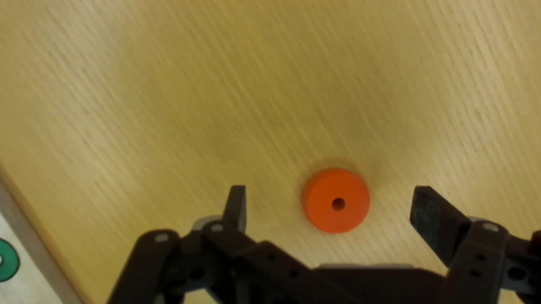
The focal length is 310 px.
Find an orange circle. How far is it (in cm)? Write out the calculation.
Pixel: (336, 192)
Edge pixels: (300, 200), (370, 200)
Span in the image = 370 - 300 = 70 px
Physical span ≈ 3.8 cm
Distance from the camera = focal length × physical span / span in the image = 310 × 3.8 / 70 = 16.8 cm
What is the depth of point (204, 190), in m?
0.17
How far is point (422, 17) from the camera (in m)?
0.16
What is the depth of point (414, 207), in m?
0.16
